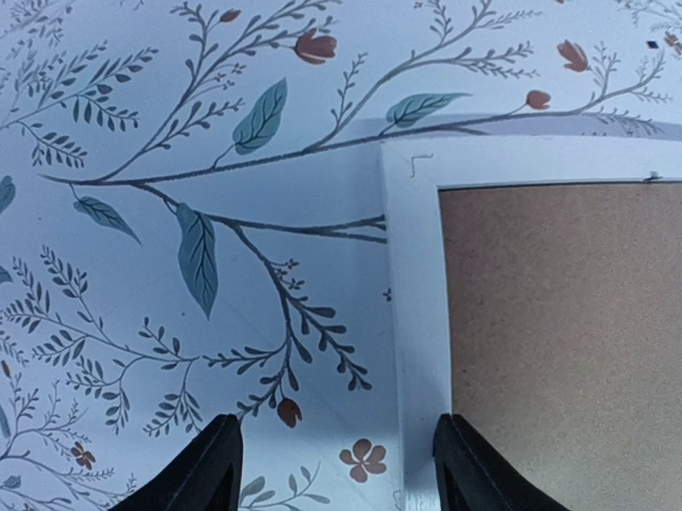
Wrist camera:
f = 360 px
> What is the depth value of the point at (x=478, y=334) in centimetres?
10.1 cm
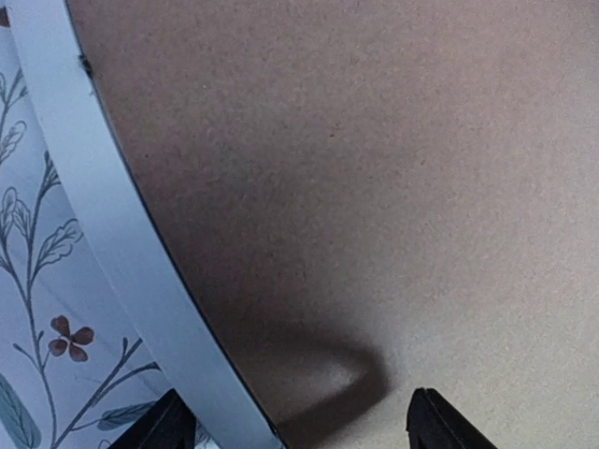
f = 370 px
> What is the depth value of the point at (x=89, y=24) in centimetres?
8.3 cm
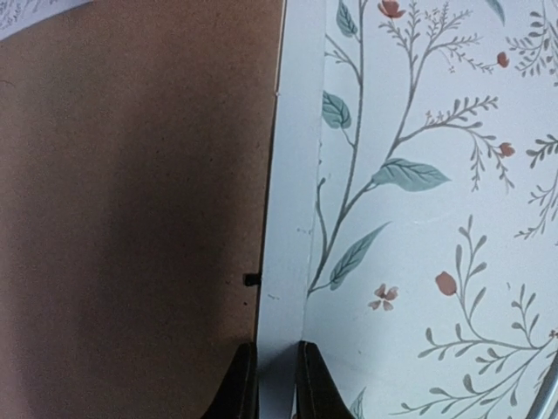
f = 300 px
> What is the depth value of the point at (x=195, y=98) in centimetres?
11.1 cm
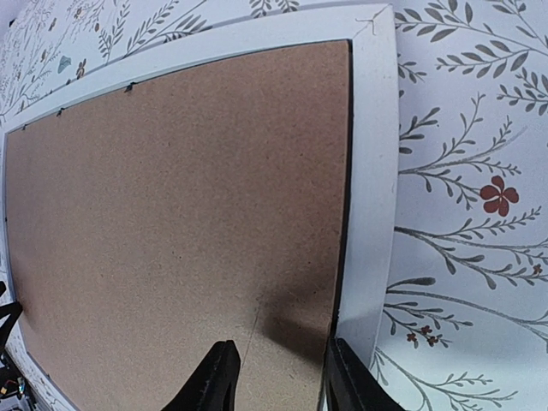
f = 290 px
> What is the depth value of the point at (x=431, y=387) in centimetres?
9.3 cm
